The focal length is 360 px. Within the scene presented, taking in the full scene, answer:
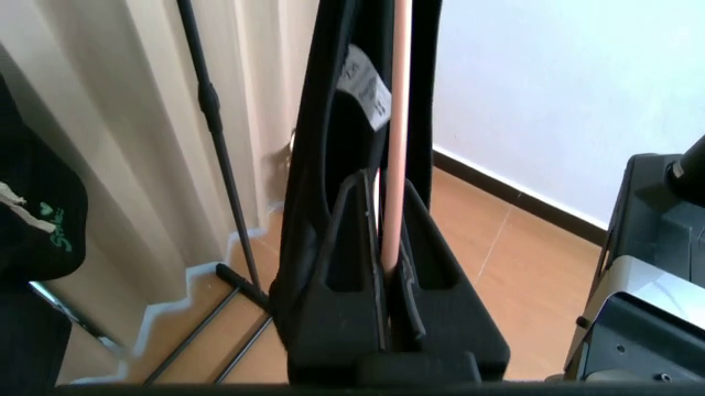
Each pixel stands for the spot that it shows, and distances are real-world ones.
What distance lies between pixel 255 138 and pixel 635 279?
1035 mm

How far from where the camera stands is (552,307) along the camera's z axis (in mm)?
1314

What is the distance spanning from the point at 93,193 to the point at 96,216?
7.3 centimetres

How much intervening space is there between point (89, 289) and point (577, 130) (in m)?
1.614

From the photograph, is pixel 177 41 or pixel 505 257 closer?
pixel 177 41

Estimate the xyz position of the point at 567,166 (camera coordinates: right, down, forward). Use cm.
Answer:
(86.0, -12.7, 139.4)

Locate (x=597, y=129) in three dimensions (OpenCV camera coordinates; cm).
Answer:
(87.3, -24.6, 124.3)

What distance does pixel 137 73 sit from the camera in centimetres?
72.7

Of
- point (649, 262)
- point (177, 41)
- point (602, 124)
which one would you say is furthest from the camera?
point (602, 124)

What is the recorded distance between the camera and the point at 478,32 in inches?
50.05

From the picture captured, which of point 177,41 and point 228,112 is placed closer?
point 177,41

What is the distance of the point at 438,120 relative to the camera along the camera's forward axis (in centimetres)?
158.7

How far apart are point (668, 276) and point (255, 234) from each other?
51.15 inches

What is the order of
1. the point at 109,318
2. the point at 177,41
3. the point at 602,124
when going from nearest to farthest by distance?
the point at 177,41, the point at 109,318, the point at 602,124

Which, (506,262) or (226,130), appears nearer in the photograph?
(226,130)

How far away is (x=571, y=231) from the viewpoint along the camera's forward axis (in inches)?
61.18

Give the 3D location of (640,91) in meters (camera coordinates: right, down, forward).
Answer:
(0.910, -0.335, 1.102)

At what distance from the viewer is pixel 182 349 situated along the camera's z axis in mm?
1140

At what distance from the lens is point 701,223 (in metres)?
0.396

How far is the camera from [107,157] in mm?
792

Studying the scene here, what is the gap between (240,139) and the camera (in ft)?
3.571

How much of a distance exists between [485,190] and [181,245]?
1313mm

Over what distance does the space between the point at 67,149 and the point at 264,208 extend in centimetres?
76.0
